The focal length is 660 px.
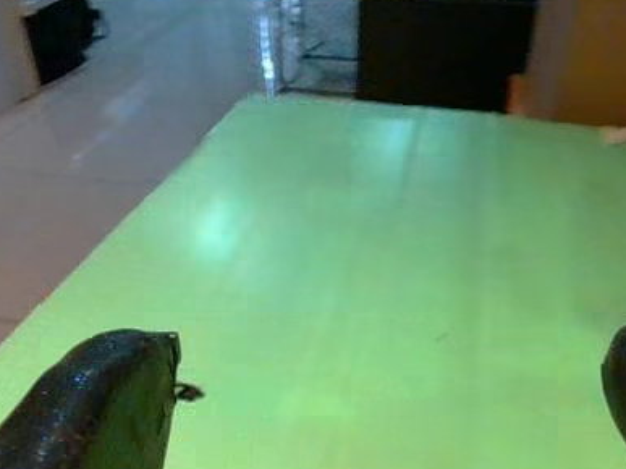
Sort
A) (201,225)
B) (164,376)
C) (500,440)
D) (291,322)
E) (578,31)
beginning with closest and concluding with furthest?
(164,376) → (500,440) → (291,322) → (201,225) → (578,31)

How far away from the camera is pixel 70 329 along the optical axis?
343mm

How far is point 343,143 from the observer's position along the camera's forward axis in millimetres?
551

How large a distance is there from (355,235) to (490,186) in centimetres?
12.7

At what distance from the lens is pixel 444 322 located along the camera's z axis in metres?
0.345

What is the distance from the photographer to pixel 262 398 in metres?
0.296

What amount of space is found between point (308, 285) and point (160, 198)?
0.492 ft

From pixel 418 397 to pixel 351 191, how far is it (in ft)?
0.685

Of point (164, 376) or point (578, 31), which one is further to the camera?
point (578, 31)

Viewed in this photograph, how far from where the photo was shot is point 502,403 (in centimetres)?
29.4

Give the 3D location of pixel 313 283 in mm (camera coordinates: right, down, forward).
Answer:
(0, 29, 375)

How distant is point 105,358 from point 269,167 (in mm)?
435

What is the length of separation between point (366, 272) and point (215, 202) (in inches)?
5.21

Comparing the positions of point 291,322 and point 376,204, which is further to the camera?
point 376,204

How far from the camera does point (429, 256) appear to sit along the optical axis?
1.318ft

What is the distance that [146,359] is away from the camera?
8.7 cm

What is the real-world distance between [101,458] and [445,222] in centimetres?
38.6

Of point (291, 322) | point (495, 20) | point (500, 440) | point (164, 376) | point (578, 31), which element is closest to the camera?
point (164, 376)

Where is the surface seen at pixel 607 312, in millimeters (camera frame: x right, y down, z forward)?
(163, 44, 355)

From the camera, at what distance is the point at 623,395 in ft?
0.308

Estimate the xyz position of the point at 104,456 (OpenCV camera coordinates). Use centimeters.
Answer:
(-2.2, 2.4, 7.0)

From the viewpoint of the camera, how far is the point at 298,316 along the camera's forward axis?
1.145ft

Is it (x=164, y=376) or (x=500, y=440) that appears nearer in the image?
(x=164, y=376)
